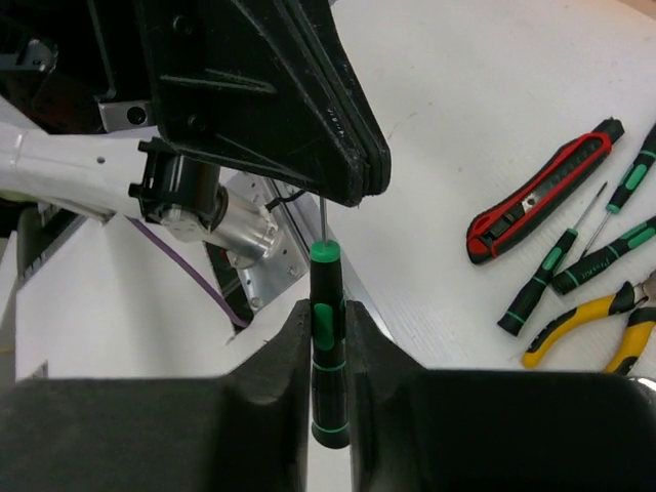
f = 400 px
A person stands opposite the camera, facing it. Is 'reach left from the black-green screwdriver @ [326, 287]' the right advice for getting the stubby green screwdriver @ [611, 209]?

yes

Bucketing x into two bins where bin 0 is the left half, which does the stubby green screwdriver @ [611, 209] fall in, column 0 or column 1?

column 1

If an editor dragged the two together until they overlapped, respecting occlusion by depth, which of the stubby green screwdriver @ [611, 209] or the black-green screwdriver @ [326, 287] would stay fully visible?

the black-green screwdriver

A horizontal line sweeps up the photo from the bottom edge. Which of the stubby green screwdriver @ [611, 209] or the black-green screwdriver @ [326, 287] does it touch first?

the black-green screwdriver

